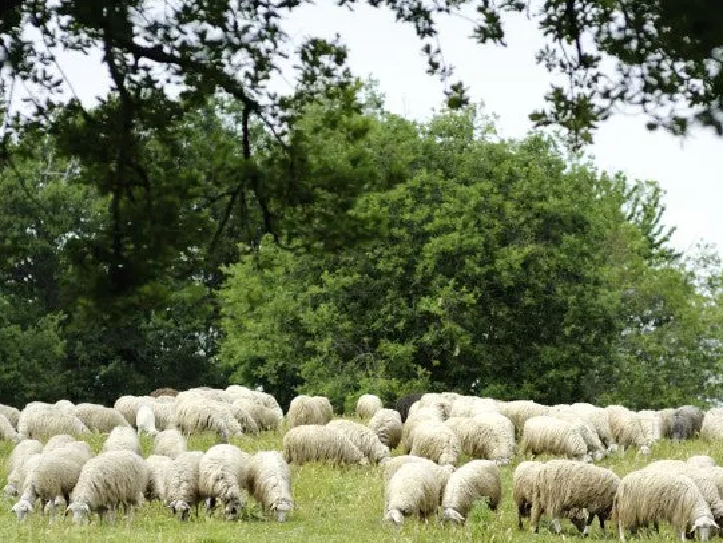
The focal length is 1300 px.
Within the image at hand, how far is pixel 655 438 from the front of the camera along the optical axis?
98.0ft

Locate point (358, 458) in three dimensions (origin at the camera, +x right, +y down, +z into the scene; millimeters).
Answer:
(-52, 3622, 25220)

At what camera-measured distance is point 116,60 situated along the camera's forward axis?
37.7 feet

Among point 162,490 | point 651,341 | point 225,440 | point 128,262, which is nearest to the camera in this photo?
point 128,262

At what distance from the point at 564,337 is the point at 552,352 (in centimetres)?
116

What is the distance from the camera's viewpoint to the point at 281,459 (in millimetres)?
21637

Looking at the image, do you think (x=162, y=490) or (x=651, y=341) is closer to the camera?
(x=162, y=490)

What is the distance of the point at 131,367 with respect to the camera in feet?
206

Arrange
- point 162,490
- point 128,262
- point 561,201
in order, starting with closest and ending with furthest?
point 128,262, point 162,490, point 561,201

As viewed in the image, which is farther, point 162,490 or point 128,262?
point 162,490

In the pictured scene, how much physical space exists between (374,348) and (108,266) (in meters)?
38.7

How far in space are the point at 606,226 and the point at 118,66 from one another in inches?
1730

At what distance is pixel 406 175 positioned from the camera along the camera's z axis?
12.1 metres

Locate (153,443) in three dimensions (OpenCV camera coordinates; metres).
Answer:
(-4.73, 3.90, 29.58)

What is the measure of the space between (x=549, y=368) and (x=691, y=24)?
1742 inches

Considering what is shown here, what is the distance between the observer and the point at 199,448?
1103 inches

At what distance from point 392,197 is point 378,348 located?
5.53 m

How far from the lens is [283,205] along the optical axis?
1133 centimetres

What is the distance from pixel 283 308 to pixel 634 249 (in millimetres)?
25535

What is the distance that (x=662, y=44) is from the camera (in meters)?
7.78

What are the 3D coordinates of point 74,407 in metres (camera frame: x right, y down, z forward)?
(-7.45, 3.52, 33.85)

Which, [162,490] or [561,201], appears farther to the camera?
[561,201]

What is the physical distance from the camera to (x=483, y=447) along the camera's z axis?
26165 mm
